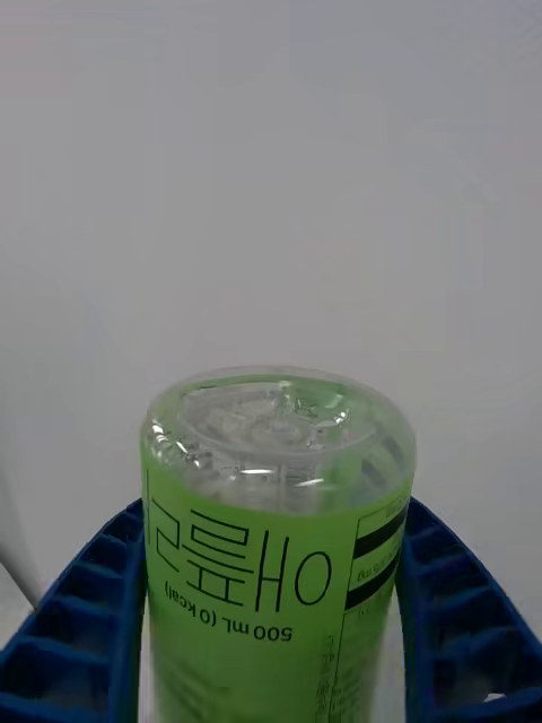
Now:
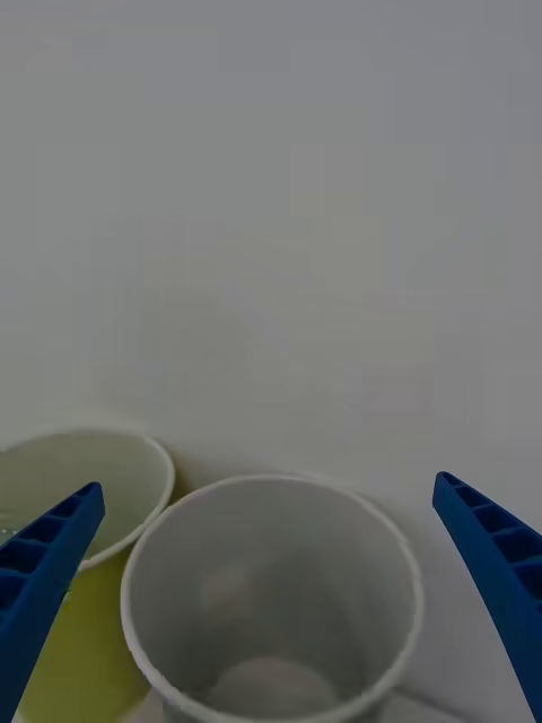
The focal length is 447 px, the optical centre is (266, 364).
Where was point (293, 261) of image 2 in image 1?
out of view
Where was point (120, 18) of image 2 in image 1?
out of view
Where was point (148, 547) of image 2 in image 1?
out of view
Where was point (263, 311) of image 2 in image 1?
out of view
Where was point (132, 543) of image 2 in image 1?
out of view
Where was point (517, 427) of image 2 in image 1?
out of view
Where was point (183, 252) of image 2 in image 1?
out of view
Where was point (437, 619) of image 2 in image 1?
out of view
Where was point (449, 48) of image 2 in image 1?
out of view
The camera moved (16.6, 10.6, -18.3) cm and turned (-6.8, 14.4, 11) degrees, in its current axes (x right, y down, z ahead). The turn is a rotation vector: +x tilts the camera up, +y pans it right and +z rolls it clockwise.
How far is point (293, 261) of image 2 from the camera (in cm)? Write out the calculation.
Match in image 1: out of view, so can't triangulate
Depth ≈ 34.3 cm
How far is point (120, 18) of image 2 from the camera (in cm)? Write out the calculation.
Match in image 1: out of view, so can't triangulate
Depth ≈ 32.9 cm
